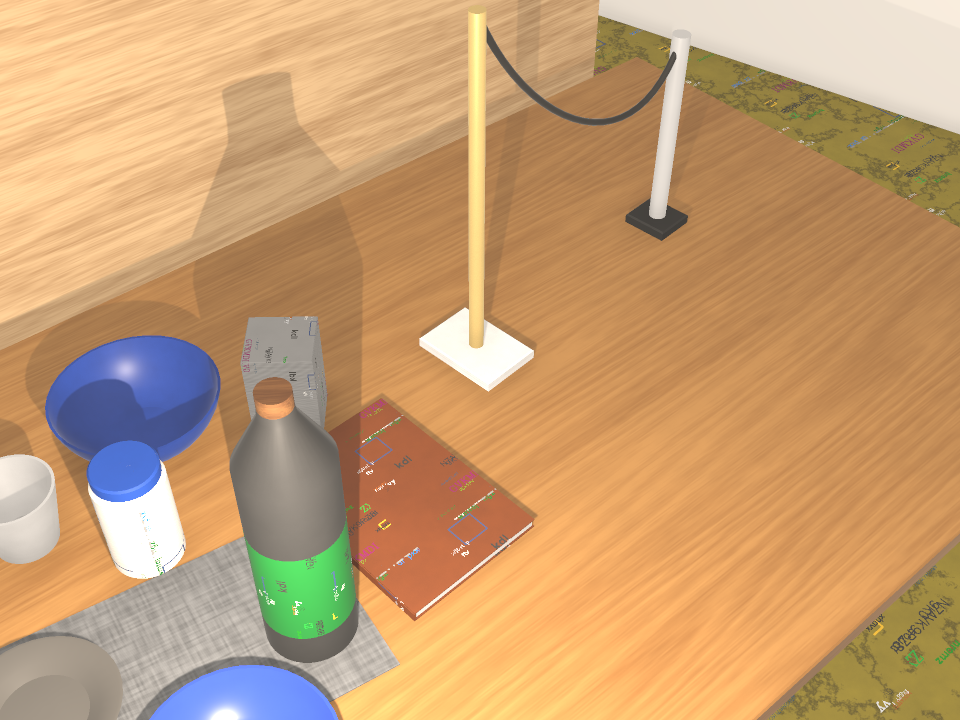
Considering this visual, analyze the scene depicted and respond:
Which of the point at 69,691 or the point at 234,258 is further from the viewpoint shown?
the point at 234,258

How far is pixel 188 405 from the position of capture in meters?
1.280

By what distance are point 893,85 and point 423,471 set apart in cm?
232.6

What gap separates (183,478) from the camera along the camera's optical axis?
1.217 metres

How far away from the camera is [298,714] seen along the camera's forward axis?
3.273 ft

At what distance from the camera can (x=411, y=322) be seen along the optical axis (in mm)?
1398

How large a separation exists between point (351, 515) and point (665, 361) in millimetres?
424

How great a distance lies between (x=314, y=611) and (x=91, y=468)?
24.8 centimetres

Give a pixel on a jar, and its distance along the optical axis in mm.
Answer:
(136, 509), 1047 mm

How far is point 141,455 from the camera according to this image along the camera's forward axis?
1063mm

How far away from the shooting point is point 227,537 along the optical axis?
1.161 metres

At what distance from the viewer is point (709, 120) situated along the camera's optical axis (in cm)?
173.1

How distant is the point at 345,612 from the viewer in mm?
1036

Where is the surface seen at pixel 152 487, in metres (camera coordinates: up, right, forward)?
(-0.117, -0.300, 1.051)

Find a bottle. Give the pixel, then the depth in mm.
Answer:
[295, 527], 919 mm

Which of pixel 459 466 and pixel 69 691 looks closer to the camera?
pixel 69 691

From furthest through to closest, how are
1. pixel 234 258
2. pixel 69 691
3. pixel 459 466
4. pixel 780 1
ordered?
pixel 780 1 → pixel 234 258 → pixel 459 466 → pixel 69 691

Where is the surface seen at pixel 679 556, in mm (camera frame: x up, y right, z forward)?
(-196, 199, 1146)

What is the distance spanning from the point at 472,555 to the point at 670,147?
0.613 m
